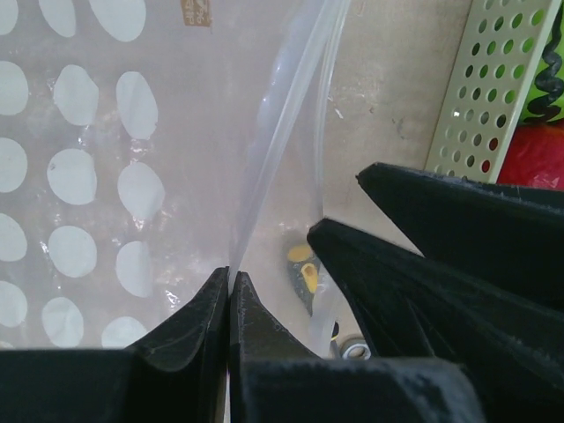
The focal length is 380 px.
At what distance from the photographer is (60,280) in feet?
0.907

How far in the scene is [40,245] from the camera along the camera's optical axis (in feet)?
0.871

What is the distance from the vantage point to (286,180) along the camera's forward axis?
0.306m

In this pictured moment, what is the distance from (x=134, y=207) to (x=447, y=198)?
0.220 meters

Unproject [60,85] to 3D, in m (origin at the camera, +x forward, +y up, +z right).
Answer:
(0.242, 0.084, -0.148)

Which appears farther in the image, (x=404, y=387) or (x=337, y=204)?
(x=337, y=204)

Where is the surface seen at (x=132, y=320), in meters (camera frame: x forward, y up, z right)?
(0.303, -0.090, -0.123)

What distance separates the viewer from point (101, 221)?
273 millimetres

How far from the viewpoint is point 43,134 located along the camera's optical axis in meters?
0.245

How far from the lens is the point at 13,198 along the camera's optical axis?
0.829 feet

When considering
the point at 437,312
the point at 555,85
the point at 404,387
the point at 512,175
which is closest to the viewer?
the point at 404,387

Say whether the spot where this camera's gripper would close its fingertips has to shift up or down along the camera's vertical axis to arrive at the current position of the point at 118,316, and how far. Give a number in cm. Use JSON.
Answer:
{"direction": "down", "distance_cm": 6.1}

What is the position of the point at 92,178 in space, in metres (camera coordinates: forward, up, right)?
(0.262, 0.024, -0.136)

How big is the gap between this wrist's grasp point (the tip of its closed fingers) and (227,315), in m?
0.047

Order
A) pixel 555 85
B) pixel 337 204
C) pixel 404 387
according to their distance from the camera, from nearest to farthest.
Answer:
pixel 404 387 → pixel 555 85 → pixel 337 204

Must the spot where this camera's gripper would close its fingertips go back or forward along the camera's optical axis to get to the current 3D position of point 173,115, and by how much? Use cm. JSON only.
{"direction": "forward", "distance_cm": 12.0}

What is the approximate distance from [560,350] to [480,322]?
0.017m

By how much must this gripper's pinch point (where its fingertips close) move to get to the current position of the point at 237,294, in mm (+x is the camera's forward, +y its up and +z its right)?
(-36, 1, 6)

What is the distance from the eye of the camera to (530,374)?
94 mm

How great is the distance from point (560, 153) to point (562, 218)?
0.191 m

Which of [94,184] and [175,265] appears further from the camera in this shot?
[175,265]

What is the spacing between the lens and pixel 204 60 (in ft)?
0.853

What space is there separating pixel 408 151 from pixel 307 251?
11.8 cm

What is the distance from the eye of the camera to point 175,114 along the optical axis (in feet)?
0.875

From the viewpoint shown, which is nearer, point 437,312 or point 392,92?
point 437,312

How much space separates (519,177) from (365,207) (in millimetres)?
112

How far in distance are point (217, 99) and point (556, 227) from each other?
21.5 centimetres
